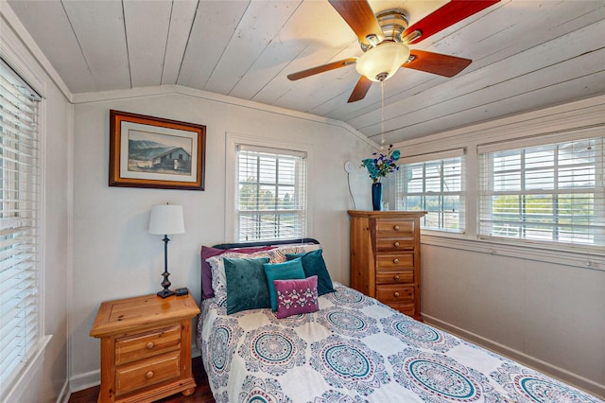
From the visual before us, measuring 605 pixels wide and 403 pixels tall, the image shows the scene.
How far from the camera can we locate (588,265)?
1.94m

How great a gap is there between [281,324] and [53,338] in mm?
1420

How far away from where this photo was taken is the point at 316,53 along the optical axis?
167 centimetres

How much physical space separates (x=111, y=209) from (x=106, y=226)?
136 mm

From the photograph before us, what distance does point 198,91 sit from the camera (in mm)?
2289

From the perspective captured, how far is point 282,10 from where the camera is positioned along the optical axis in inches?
50.7

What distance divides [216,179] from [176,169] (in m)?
0.35

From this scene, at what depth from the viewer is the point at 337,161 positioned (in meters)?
3.09

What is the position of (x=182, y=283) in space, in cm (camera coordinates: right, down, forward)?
(-106, 73, 223)

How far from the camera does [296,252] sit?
7.71 feet

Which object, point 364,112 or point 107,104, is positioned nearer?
point 107,104

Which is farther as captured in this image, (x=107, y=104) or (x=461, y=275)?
(x=461, y=275)

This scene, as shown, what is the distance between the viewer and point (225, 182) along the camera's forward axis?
2424 millimetres

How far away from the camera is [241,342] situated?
1474 millimetres

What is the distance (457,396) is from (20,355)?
199 cm

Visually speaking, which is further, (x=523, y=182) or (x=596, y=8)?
(x=523, y=182)

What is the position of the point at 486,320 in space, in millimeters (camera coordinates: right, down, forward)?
(1827, 1179, 2490)

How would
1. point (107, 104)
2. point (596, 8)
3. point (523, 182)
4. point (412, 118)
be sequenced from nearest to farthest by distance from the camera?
point (596, 8), point (107, 104), point (523, 182), point (412, 118)

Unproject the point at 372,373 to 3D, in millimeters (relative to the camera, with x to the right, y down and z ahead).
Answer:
(344, 838, 1224)

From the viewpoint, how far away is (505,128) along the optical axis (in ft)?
7.80

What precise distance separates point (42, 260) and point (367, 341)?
193 cm

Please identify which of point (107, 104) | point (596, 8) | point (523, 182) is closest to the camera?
point (596, 8)

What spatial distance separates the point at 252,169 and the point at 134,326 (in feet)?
5.23
